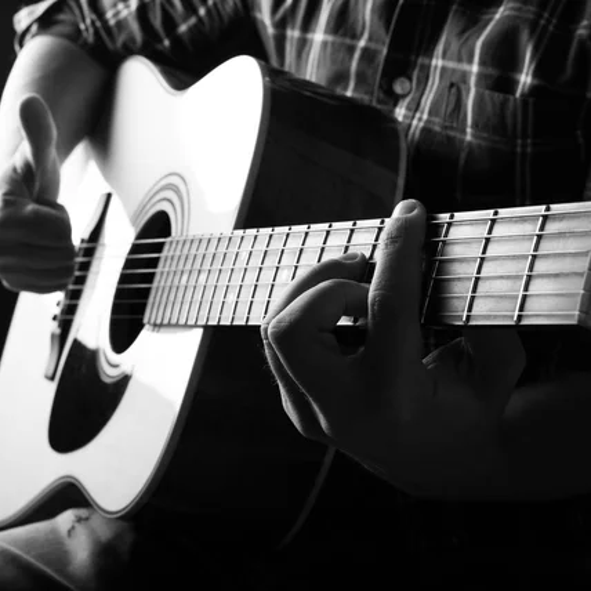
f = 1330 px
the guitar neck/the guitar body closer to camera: the guitar neck
